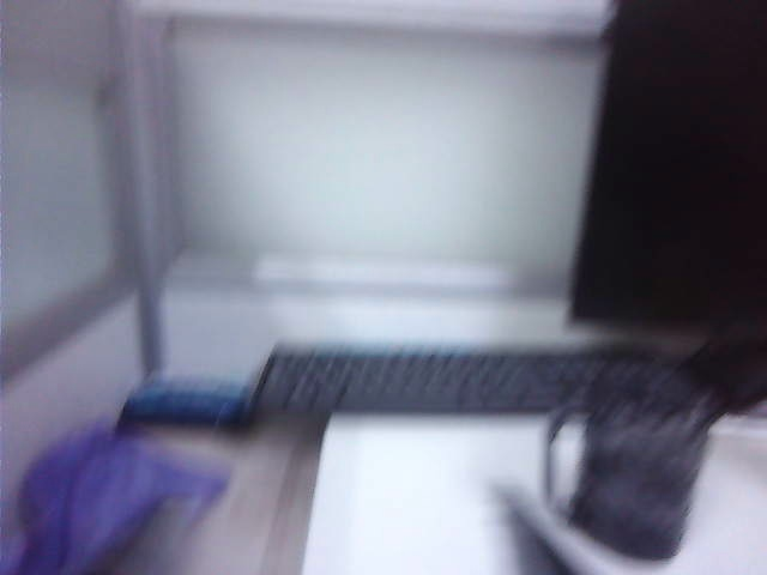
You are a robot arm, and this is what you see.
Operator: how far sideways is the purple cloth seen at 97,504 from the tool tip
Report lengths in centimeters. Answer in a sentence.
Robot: The left/right gap between the gripper fingers and the purple cloth seen at 97,504 measures 21.7 cm left.
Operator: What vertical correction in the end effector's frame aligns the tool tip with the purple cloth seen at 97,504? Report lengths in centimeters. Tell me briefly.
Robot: It's 26.4 cm down in the gripper's frame.
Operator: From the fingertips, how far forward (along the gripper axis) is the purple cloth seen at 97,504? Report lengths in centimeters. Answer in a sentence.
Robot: The approach depth from the fingertips to the purple cloth seen at 97,504 is about 21.5 cm.
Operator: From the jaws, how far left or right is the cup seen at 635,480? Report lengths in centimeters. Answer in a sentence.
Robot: To line the gripper up with the cup seen at 635,480, it needs to move 15.6 cm right.
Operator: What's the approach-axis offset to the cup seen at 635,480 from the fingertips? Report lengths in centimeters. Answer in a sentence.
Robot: The remaining forward travel before the fingers are even with the cup seen at 635,480 is 17.3 cm.
